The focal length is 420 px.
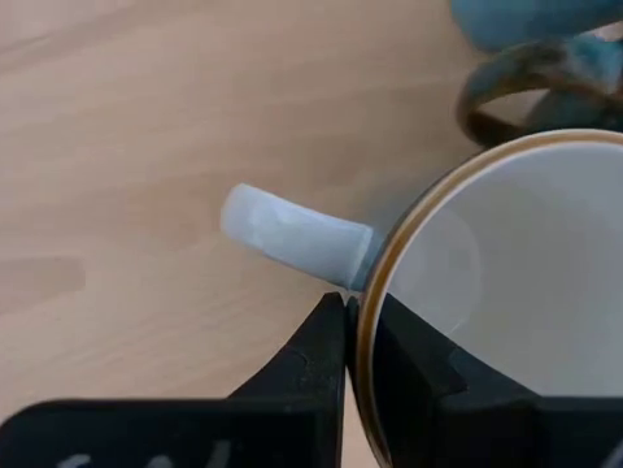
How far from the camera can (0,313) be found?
0.601ft

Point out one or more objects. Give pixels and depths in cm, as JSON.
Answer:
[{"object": "white handle", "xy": [296, 234], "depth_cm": 10.4}]

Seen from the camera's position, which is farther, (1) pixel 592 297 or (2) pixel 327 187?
(2) pixel 327 187

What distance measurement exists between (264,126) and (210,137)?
25 mm

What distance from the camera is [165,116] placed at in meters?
0.19

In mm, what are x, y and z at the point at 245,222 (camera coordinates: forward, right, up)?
(107, -16, 3)

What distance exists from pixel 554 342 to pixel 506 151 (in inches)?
2.39

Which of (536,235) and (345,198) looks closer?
(536,235)

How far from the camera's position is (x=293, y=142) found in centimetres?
20.4

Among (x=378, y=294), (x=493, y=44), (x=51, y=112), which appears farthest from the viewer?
(x=493, y=44)

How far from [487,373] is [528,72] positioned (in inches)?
3.53

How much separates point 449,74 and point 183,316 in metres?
0.18

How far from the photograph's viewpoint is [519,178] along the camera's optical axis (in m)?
0.11

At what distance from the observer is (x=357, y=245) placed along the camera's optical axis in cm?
10.3

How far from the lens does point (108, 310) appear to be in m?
0.19

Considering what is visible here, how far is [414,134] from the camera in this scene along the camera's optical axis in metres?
0.22

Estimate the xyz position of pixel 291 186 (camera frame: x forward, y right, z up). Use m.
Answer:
(0.205, -0.010, 0.023)

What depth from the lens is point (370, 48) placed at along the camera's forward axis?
20.9cm
